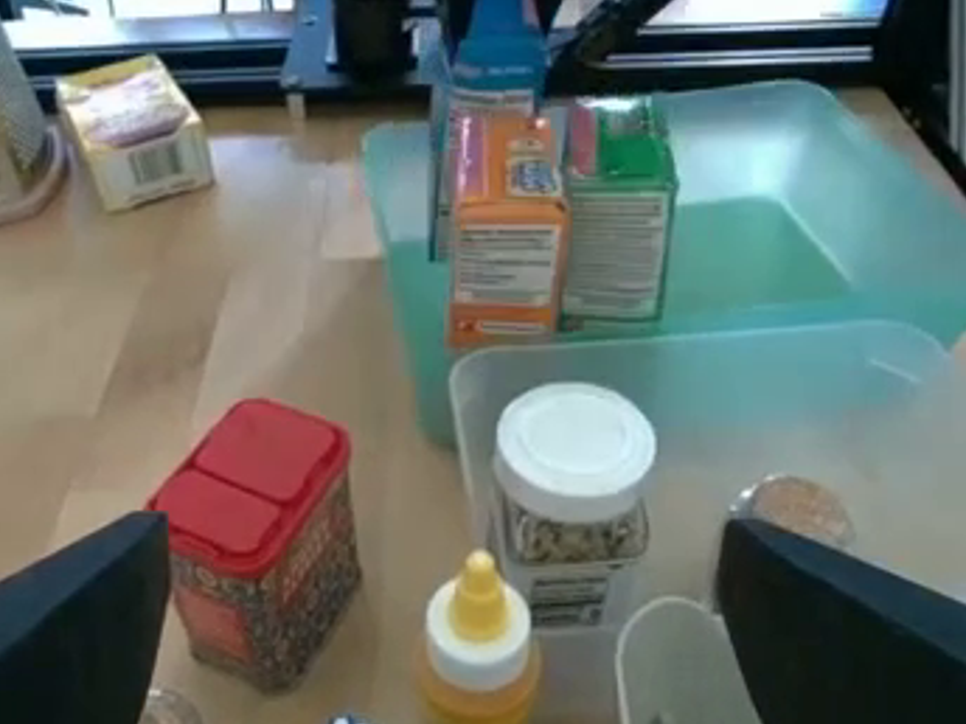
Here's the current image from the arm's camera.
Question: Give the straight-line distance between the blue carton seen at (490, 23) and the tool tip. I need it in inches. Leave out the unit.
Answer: 12

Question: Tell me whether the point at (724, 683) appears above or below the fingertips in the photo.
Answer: below

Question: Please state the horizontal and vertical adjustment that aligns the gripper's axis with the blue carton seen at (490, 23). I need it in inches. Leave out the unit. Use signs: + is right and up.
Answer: [+2, +3]

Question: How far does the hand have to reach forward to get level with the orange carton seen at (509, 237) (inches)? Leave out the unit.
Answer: 9

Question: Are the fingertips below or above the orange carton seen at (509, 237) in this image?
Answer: below

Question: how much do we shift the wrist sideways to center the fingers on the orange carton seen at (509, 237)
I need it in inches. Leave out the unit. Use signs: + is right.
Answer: +2

